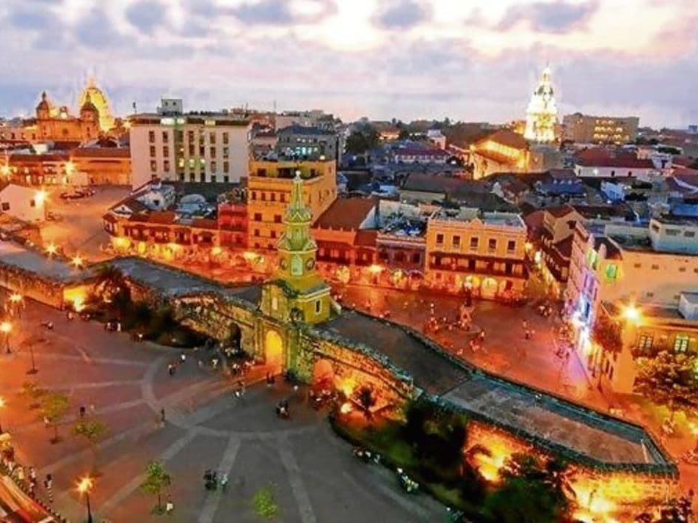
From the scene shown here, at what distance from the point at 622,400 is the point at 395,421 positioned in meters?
18.2

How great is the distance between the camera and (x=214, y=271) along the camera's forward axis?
7861 centimetres

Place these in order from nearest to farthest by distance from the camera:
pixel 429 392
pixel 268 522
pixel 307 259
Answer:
1. pixel 268 522
2. pixel 429 392
3. pixel 307 259

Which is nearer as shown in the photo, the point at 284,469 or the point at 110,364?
the point at 284,469

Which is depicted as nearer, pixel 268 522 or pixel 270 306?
pixel 268 522

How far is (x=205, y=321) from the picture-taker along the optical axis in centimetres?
5864

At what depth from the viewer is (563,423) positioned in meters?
39.3

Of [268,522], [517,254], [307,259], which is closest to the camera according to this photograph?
[268,522]

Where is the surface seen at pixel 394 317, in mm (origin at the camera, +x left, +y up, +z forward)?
(-4434, -5549, 65010)

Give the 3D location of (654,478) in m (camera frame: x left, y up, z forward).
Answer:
(-15.82, -11.28, 34.98)

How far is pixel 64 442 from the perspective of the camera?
41667mm

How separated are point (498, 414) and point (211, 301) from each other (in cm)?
2792

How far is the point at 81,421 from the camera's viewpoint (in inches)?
1632

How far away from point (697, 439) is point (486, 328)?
72.0ft

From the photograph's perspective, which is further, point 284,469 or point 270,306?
point 270,306

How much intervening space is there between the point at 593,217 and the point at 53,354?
54993mm

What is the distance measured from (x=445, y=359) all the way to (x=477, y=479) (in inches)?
373

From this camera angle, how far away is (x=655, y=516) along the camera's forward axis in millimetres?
35177

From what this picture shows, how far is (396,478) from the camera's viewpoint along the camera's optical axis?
39632 millimetres

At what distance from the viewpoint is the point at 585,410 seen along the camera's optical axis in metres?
40.1

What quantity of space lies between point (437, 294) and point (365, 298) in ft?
26.4

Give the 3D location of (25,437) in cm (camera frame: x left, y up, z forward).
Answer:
(2107, -1147, 4208)

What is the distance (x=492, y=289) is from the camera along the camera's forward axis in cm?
7081
